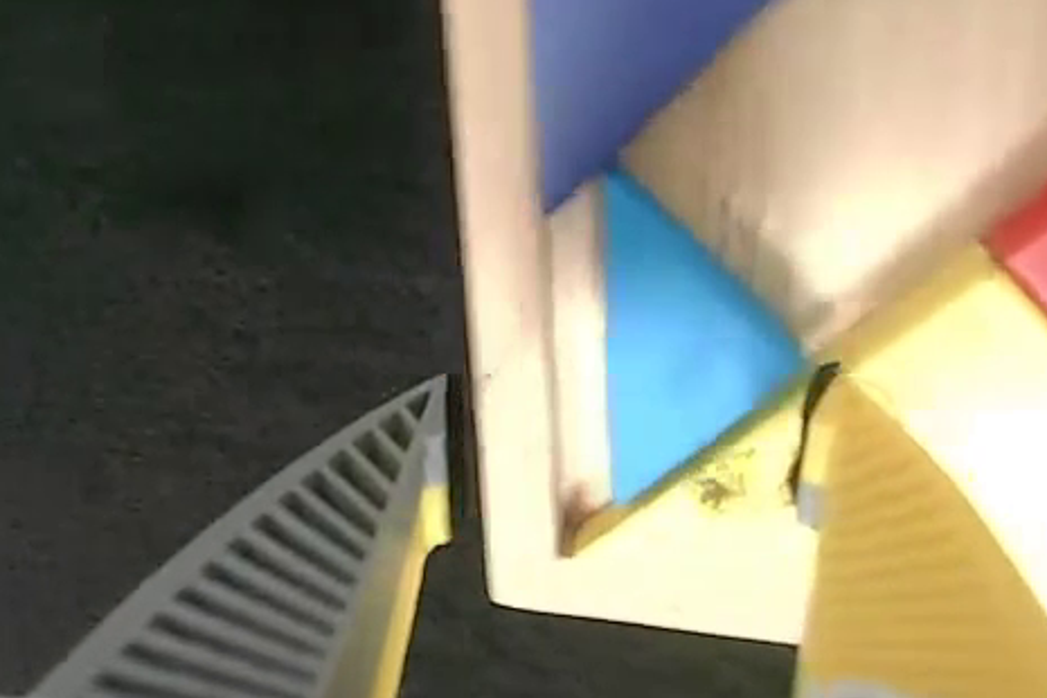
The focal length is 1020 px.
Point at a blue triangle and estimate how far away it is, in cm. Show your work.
Position in the image: (699, 350)
Edges: (605, 338), (788, 334)
Span in pixels = √((788 - 605)² + (338 - 334)²) = 183 px
Real span ≈ 2.3 cm
Depth = focal length · real span / span in pixels = 1020 · 2.3 / 183 = 12.8 cm
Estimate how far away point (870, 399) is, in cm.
12.5
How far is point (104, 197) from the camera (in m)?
0.149
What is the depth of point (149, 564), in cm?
17.9
